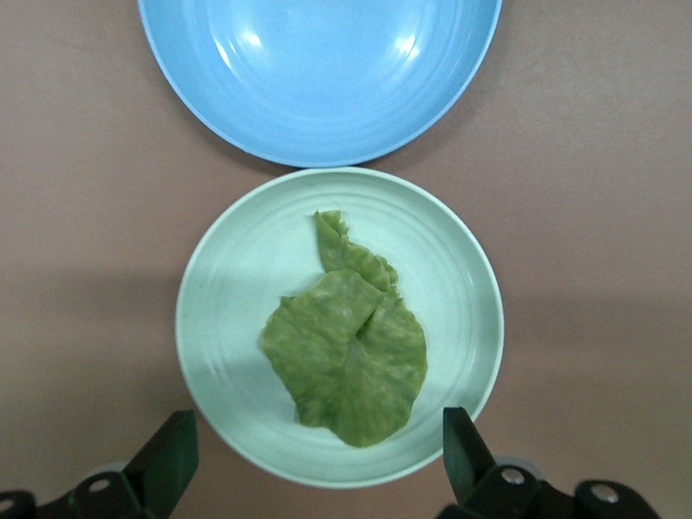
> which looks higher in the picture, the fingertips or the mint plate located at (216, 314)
The mint plate located at (216, 314)
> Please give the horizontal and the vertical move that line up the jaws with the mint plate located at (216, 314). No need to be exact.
Left 71 mm, up 15 mm
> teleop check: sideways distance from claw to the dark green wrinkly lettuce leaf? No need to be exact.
Right 12 mm
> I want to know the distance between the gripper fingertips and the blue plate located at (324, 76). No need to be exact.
About 188 mm
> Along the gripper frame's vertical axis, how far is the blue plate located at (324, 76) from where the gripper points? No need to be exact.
Up 158 mm
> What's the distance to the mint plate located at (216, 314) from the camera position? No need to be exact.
About 264 mm
